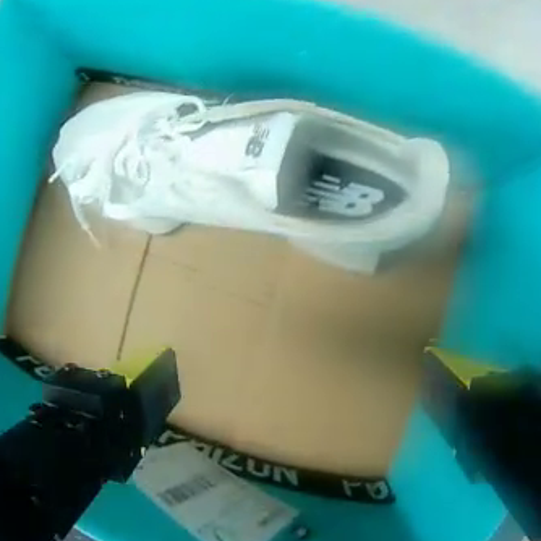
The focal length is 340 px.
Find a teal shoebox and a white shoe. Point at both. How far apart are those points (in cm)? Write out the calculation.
Teal shoebox: at (182, 31), depth ≈ 17.9 cm
White shoe: at (284, 180), depth ≈ 17.4 cm
Gap across the image ≈ 11.9 cm
Depth gap = 17.9 - 17.4 = 0.5 cm
Straight-line distance = √(gap across the image² + depth gap²) = √(11.9² + 0.5²) = 11.9 cm
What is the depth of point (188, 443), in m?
0.228
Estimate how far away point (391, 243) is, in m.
0.186
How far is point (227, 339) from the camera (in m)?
0.256
